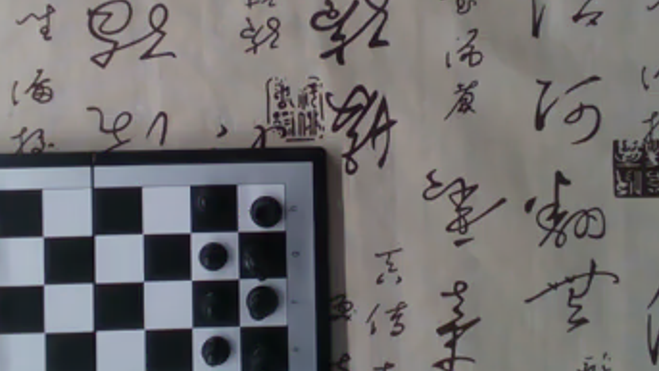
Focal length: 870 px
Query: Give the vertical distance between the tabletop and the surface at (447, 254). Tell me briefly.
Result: Measured up from the tabletop, the surface at (447, 254) is at 0.0 cm.
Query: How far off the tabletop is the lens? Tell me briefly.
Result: The camera is 42.6 cm above the tabletop.
